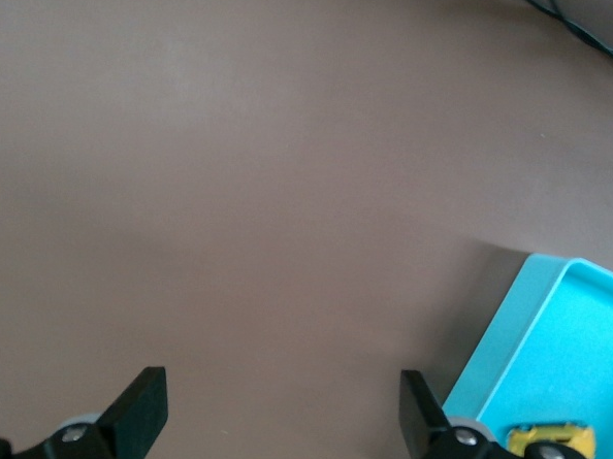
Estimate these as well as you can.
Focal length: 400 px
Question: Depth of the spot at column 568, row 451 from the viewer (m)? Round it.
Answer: 0.09

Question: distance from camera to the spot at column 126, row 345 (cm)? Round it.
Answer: 56

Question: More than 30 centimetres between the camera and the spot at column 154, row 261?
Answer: yes

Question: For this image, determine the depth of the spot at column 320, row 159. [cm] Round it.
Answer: 51

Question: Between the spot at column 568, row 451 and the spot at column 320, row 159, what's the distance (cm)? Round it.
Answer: 44

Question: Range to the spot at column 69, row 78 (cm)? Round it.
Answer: 52

